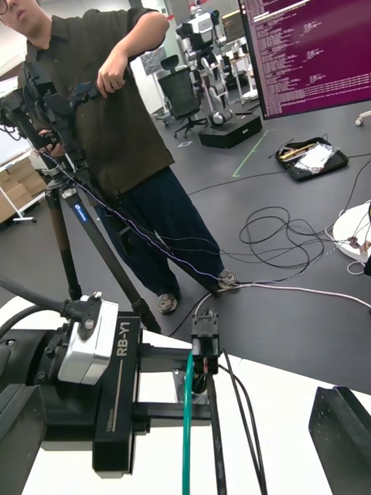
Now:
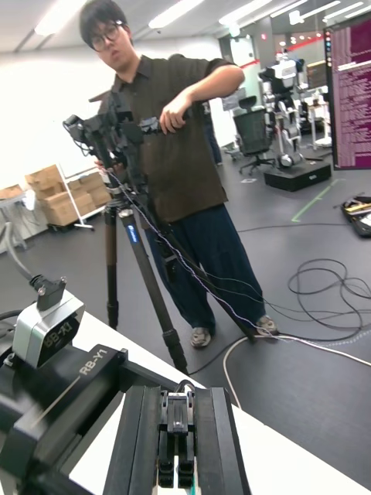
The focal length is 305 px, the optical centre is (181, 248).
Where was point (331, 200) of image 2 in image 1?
[265, 151]
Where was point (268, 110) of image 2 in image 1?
[192, 69]
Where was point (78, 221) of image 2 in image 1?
[16, 215]
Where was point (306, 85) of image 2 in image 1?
[224, 38]
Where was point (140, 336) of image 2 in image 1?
hidden
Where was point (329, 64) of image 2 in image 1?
[244, 13]
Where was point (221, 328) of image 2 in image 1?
[185, 290]
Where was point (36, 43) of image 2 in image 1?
out of view
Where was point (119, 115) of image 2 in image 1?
[40, 88]
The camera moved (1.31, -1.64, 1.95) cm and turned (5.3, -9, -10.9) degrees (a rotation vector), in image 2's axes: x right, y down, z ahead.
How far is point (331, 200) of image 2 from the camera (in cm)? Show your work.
In image 1: (265, 151)
Lens distortion: small
With the camera's turn undone = (265, 151) rotated by (-5.3, 9, 10.9) degrees = (332, 199)
Parallax in x = 332 - 331 = 1 px, too small to triangulate
Depth ≈ 301.3 cm
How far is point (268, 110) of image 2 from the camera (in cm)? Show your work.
In image 1: (192, 69)
Lens distortion: small
With the camera's turn undone = (192, 69) rotated by (-5.3, 9, 10.9) degrees = (269, 110)
Parallax in x = 269 - 268 = 1 px, too small to triangulate
Depth ≈ 383.6 cm
